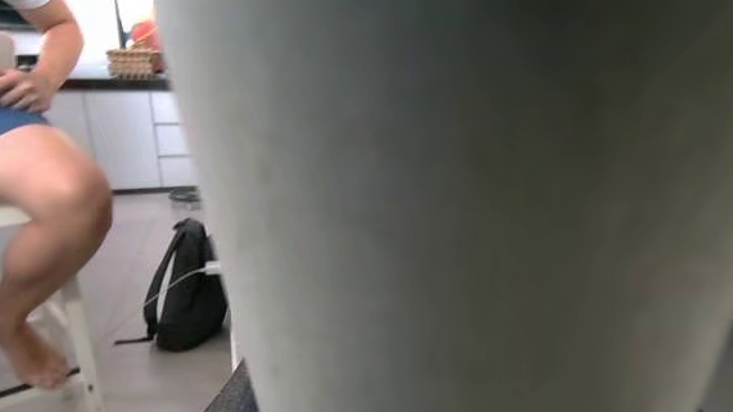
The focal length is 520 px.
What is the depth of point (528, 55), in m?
0.043
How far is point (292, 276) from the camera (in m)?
0.055
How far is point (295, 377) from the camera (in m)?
0.060
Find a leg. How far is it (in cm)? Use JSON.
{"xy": [31, 166], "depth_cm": 88.8}
